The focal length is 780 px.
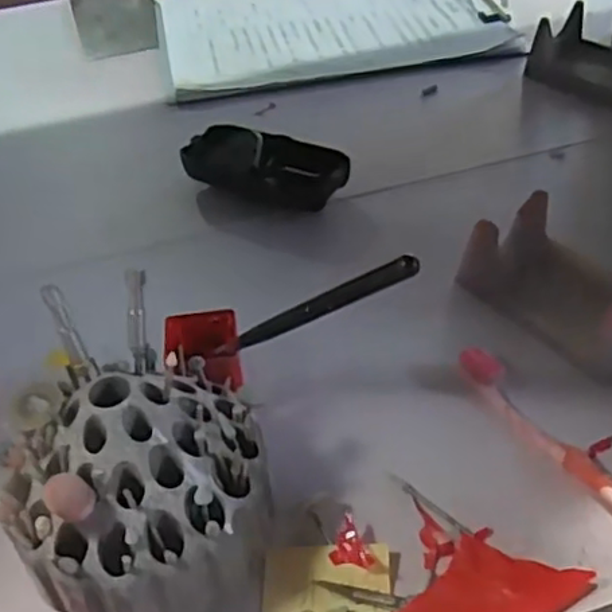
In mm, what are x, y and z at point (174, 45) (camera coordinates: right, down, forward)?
(-118, -234, 707)

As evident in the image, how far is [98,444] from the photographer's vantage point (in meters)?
0.276

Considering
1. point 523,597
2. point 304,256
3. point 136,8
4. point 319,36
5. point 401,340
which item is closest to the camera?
point 523,597

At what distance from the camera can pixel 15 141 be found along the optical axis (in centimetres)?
60.6

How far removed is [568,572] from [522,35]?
1.657 feet

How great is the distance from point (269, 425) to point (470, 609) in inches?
5.01

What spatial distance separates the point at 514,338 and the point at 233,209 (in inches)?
7.91

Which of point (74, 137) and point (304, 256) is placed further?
point (74, 137)

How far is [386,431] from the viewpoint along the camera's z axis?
1.221ft

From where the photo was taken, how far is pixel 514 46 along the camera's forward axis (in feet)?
2.180

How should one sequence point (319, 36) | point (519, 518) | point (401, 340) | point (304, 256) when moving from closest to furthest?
point (519, 518), point (401, 340), point (304, 256), point (319, 36)

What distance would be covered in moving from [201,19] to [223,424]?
544 millimetres

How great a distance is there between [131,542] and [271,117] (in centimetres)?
41.0

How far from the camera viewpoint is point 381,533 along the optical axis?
1.086ft

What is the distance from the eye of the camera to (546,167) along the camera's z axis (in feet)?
1.769

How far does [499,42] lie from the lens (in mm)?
673

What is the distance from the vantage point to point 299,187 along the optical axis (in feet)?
1.645

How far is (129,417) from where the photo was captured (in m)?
0.277

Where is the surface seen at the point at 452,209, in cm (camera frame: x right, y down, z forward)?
(9.5, -6.2, 50.9)

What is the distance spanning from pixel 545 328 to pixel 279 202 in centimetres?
18.7

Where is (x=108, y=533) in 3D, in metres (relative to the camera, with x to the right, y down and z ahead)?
(-0.069, 0.080, 0.272)

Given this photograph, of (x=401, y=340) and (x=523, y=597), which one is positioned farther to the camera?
(x=401, y=340)

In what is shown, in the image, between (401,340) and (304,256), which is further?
(304,256)
